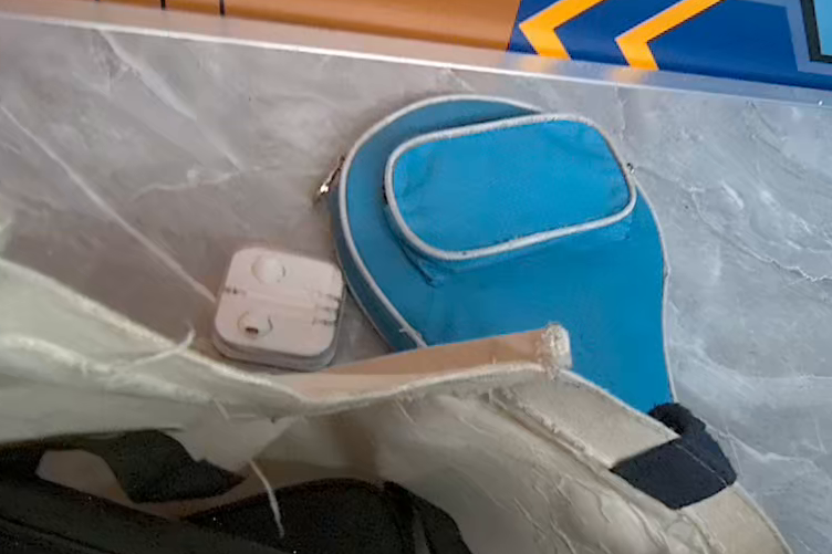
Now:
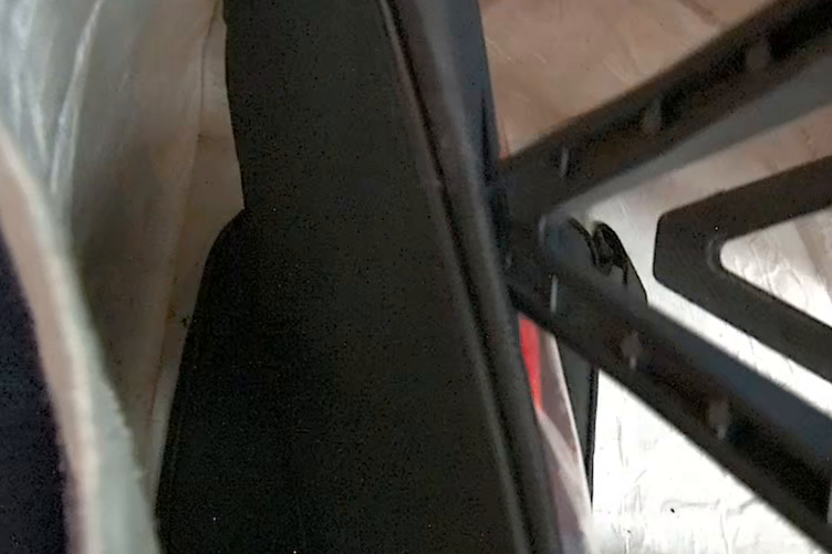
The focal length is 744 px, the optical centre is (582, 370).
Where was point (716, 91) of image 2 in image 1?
moved
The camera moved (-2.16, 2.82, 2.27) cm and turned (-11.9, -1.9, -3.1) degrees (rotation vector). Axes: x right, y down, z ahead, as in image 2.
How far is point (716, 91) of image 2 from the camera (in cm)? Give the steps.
In image 1: it moved, so can't triangulate
Estimated depth ≈ 9.4 cm
